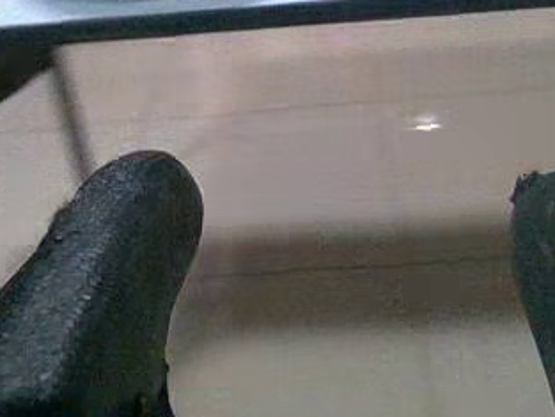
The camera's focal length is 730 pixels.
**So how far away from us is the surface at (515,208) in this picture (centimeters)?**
10.3cm.

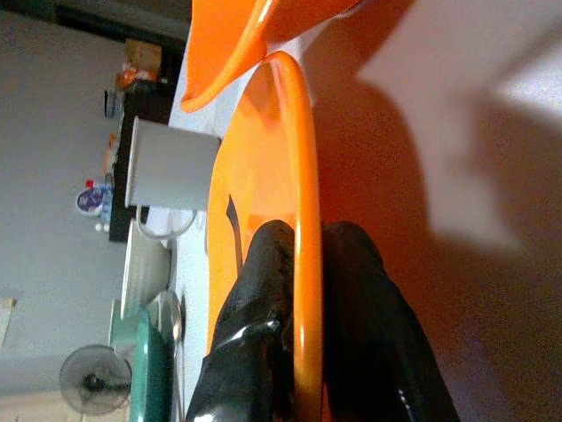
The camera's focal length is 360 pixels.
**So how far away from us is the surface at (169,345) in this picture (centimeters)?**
47.9cm.

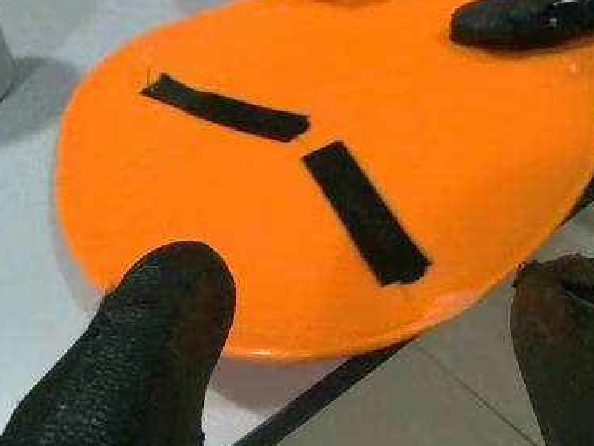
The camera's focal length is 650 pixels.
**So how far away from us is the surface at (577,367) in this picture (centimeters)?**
7.9cm.

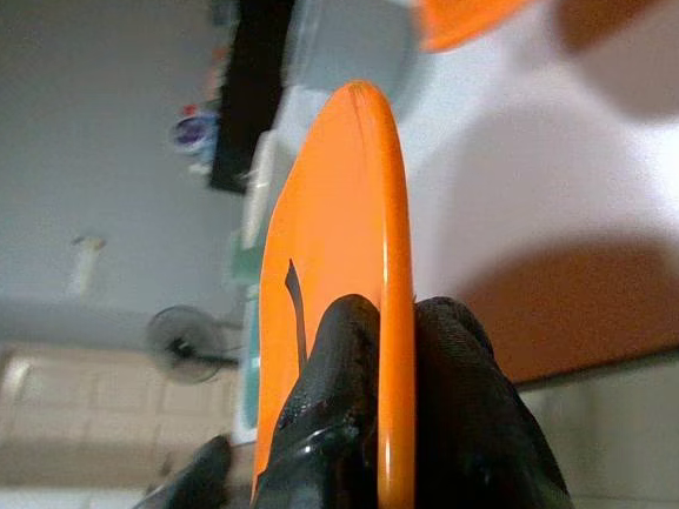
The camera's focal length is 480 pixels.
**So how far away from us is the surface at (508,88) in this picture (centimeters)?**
20.5cm.

